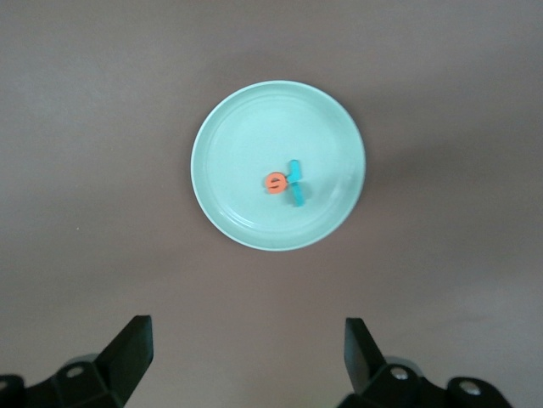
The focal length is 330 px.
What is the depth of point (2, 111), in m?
0.36
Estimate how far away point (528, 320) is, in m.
0.50
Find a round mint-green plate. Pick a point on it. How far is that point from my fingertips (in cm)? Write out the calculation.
Where the fingertips would meet: at (252, 325), depth ≈ 16.4 cm
Round mint-green plate: at (272, 123), depth ≈ 37.5 cm
Ahead = object depth - fingertip depth = 37.5 - 16.4 = 21.1 cm
Right of the fingertips ≈ 1.0 cm
Down from the fingertips ≈ -15.3 cm
Distance = sqrt(ahead^2 + right^2 + down^2) = sqrt(21.1^2 + 1.0^2 + (-15.3)^2) = 26.1 cm
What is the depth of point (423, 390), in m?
0.10
